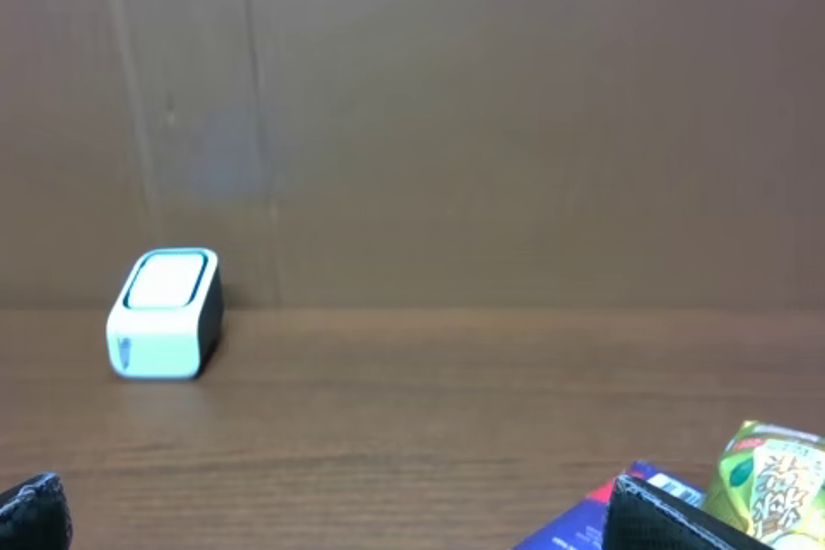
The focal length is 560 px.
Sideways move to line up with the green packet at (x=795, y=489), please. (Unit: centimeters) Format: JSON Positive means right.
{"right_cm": 17.5}

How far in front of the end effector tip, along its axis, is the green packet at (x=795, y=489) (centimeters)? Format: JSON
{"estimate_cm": 9.0}

